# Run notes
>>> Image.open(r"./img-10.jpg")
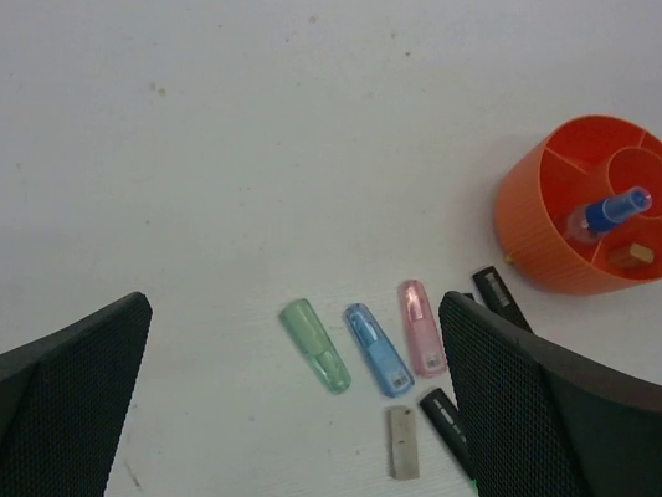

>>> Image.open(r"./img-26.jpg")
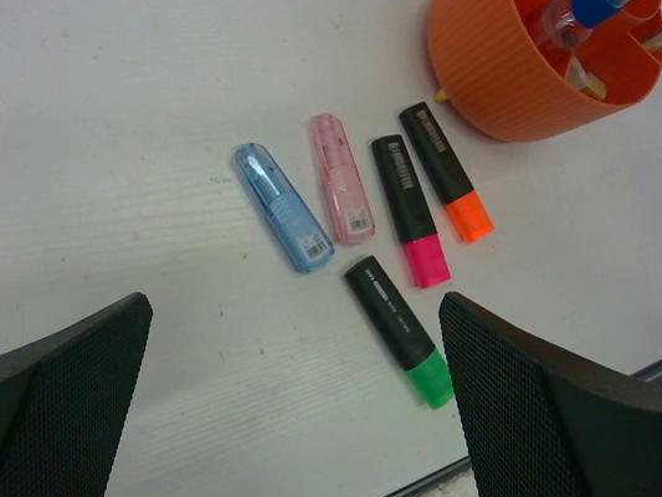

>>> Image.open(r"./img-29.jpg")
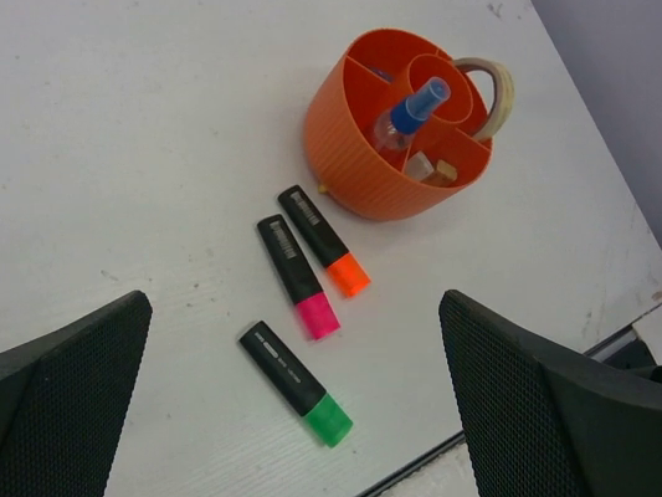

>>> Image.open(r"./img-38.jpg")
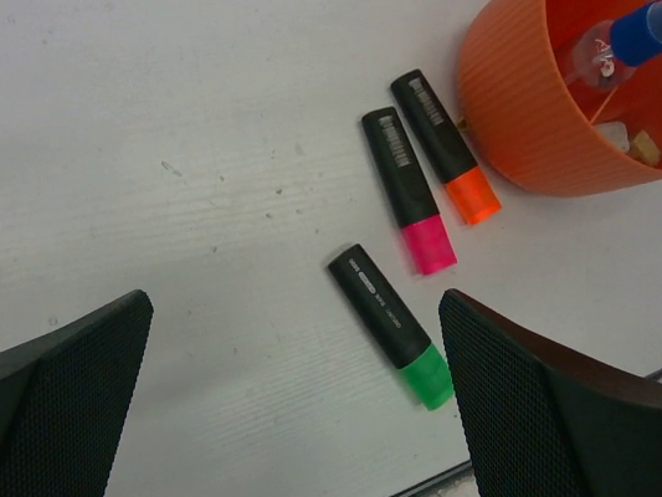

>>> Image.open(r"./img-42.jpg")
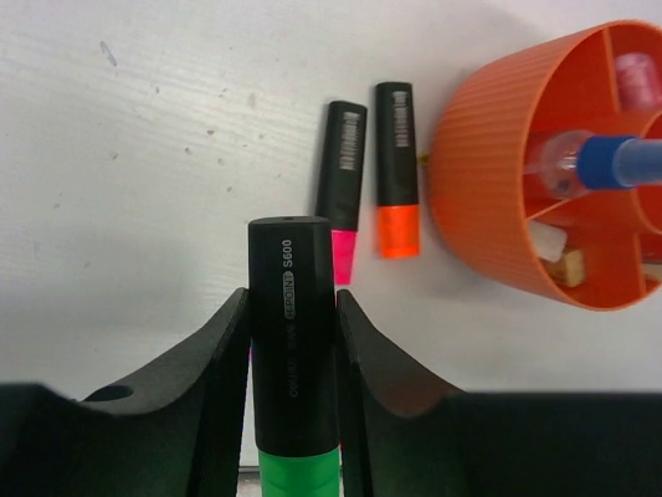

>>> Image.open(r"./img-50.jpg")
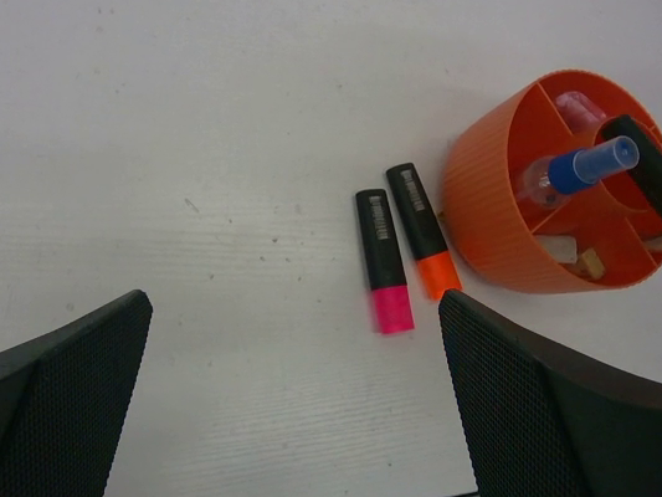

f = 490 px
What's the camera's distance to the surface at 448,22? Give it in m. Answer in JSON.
{"result_m": 0.424}
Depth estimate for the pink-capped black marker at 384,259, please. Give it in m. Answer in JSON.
{"result_m": 0.346}
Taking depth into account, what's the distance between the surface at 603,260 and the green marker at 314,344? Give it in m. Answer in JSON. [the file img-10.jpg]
{"result_m": 0.281}
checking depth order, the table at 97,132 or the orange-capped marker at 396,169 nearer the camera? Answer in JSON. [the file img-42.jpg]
{"result": "table"}
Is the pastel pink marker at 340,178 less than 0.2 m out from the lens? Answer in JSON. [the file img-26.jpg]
{"result": false}
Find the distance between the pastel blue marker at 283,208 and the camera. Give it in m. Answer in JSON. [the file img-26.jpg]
{"result_m": 0.286}
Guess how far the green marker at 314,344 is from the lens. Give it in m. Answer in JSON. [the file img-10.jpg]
{"result_m": 0.405}
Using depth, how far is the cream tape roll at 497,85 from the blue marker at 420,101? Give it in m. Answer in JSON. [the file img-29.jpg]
{"result_m": 0.113}
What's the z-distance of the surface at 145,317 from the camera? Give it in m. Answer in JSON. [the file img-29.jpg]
{"result_m": 0.149}
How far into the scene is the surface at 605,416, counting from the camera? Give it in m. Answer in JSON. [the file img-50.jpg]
{"result_m": 0.070}
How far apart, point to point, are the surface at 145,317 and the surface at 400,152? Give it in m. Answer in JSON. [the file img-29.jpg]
{"result_m": 0.253}
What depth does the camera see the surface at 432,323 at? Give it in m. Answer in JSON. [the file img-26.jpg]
{"result_m": 0.334}
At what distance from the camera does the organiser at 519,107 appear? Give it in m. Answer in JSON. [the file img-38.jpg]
{"result_m": 0.264}
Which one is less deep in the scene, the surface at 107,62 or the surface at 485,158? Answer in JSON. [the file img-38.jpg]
{"result": "surface at 107,62"}
